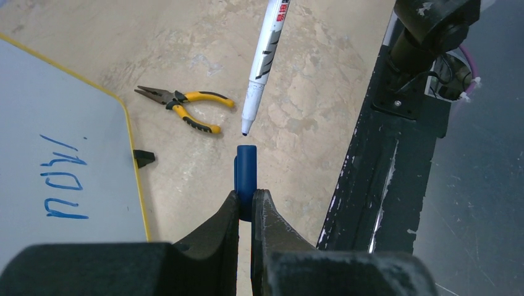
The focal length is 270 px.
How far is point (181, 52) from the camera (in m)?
0.457
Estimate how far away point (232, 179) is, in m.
0.371
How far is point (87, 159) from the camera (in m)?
0.291
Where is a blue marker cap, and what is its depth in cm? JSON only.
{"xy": [246, 169], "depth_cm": 14.3}
